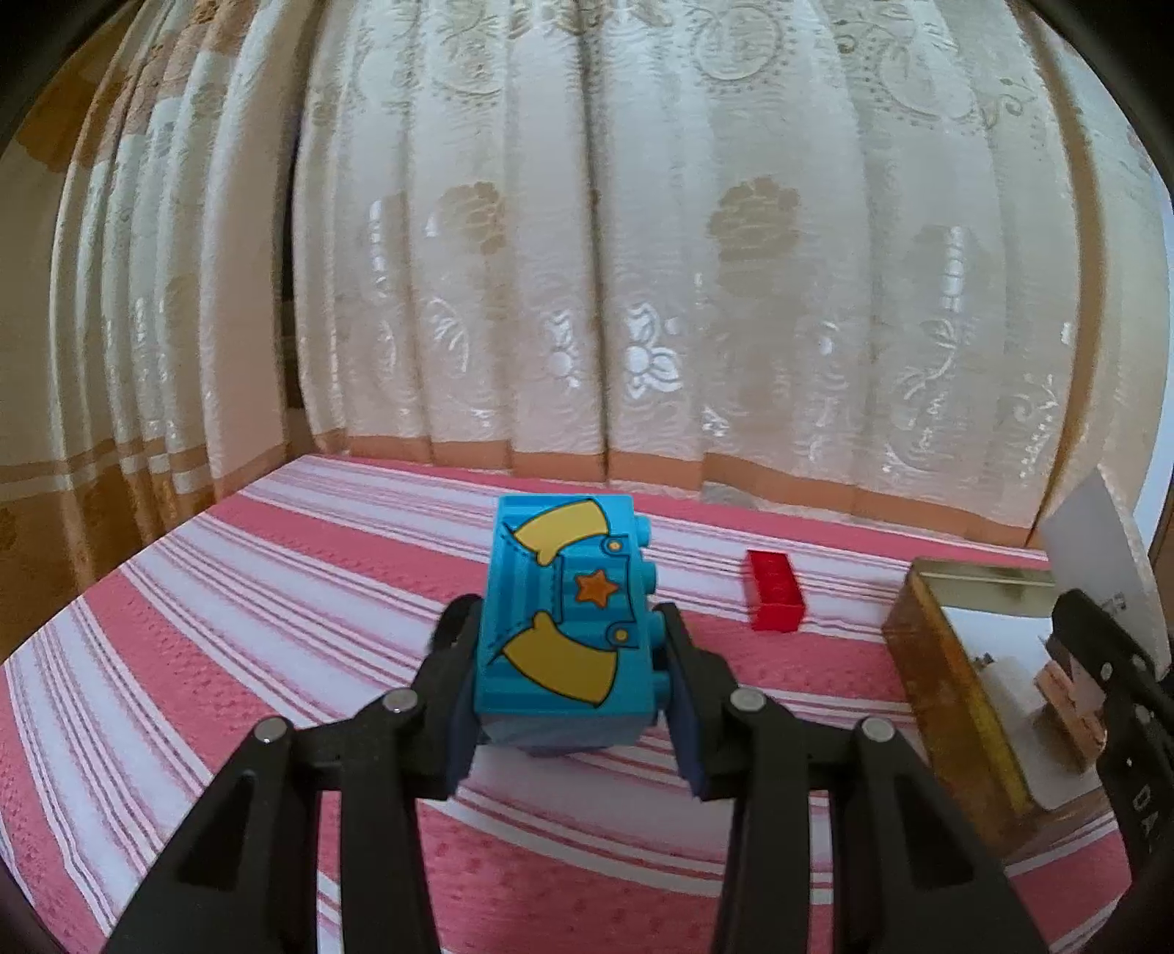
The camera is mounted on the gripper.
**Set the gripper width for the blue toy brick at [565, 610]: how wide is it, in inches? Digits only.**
1.7

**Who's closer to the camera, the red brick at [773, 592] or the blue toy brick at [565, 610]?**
blue toy brick

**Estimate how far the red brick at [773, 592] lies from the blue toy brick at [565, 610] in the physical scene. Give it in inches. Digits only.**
7.8

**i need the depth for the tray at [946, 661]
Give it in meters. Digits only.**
0.159

